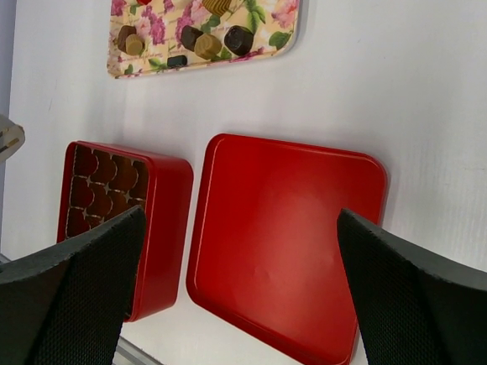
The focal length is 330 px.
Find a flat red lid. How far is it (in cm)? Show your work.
Pixel: (287, 243)
Endpoints: (267, 343), (300, 144)
Size in pixels = √((300 - 267)² + (343 - 144)²) = 202 px
Real size ≈ 18.8 cm
Distance from the camera = focal length × real size / size in pixels = 330 × 18.8 / 202 = 30.7 cm
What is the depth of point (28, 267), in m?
0.08
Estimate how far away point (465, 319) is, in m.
0.06
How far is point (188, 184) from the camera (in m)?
0.37
